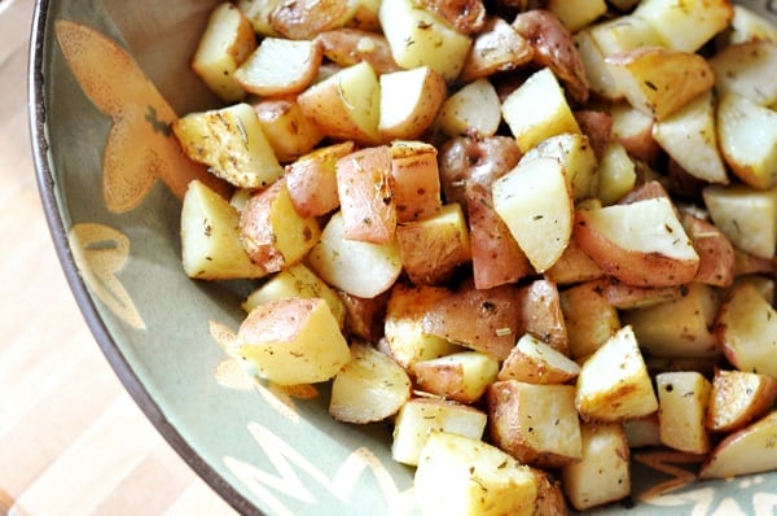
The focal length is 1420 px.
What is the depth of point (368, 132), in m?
0.365
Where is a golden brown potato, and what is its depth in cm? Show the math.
Pixel: (492, 243)
Edge pixels: (472, 183), (505, 283)
Apparent span = sqrt((505 - 472)^2 + (283 - 183)^2) = 105 px
True span: about 2.6 cm
Depth = focal length * true span / apparent span = 1420 * 2.6 / 105 = 35.2 cm
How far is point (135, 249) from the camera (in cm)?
34.3
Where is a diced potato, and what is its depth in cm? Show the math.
Pixel: (639, 243)
Edge pixels: (575, 221), (698, 263)
Apparent span = sqrt((698 - 575)^2 + (263 - 221)^2) = 130 px
True span: about 3.3 cm
Depth = focal length * true span / apparent span = 1420 * 3.3 / 130 = 36.0 cm
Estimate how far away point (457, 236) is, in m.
0.349
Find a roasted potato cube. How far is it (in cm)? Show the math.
Pixel: (293, 341)
Edge pixels: (237, 331), (350, 351)
Apparent span = sqrt((350 - 237)^2 + (351 - 331)^2) = 115 px
True span: about 2.7 cm
Depth = focal length * true span / apparent span = 1420 * 2.7 / 115 = 33.3 cm
